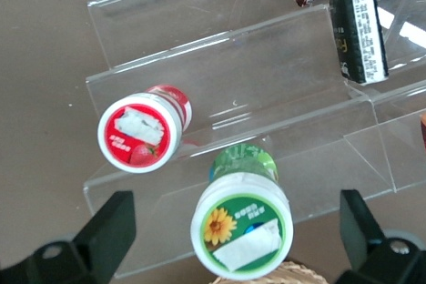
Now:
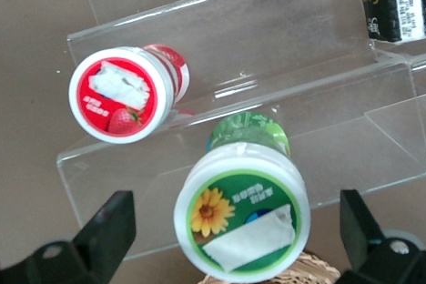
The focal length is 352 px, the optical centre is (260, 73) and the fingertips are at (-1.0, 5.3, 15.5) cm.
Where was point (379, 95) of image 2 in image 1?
[349, 127]
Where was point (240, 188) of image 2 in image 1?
[240, 208]
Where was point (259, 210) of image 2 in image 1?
[255, 224]
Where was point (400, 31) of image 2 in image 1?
[364, 75]
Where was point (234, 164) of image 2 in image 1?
[235, 190]
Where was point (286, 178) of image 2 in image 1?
[274, 199]
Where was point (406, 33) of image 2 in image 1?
[369, 76]
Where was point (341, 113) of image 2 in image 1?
[319, 142]
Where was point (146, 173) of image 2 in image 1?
[159, 195]
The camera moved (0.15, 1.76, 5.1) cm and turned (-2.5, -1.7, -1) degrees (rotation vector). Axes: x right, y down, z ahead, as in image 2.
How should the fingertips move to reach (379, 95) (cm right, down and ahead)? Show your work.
Same point in image 1: (349, 127)
Lens distortion: small
Without the rotation = (349, 127) rotated by (2.5, 1.7, 1) degrees = (359, 113)
Parallax in x = 359 − 379 = -20 px
Pixels from centre = 359 − 260 = 99 px
Depth = (focal length × move right − pixels from centre × move ahead) ÷ parallax = (352 × 0.15 − 99 × 5.1) ÷ (-20) = (52.8 − 504.9) ÷ (-20) = -452.1 ÷ (-20) = 22.6 cm
Right of the camera = (x − centre x) × depth ÷ focal length = (379 − 260) × 22.6 ÷ 352 = 7.6 cm
Down from the camera = (y − centre y) × depth ÷ focal length = (95 − 73) × 22.6 ÷ 352 = 1.4 cm
From the fingertips = (right, down, depth) − fingertips = (7.6, 1.4, 22.6) − (-1.0, 5.3, 15.5) = (8.6, -3.9, 7.1) cm
If I closed now, would that point be between the fingertips? no
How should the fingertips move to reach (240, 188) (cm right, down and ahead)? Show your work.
Same point in image 1: (240, 208)
Lens distortion: small
Without the rotation = (240, 208) rotated by (2.5, 1.7, 1) degrees = (249, 190)
Parallax in x = 249 − 240 = 9 px, too small to triangulate
Depth ≈ 13.4 cm
Right of the camera = (x − centre x) × depth ÷ focal length = (240 − 260) × 13.4 ÷ 352 = -0.8 cm
Down from the camera = (y − centre y) × depth ÷ focal length = (188 − 73) × 13.4 ÷ 352 = 4.4 cm
From the fingertips = (right, down, depth) − fingertips = (-0.8, 4.4, 13.4) − (-1.0, 5.3, 15.5) = (0.2, -0.9, -2.1) cm
If I closed now, would that point be between the fingertips? maybe
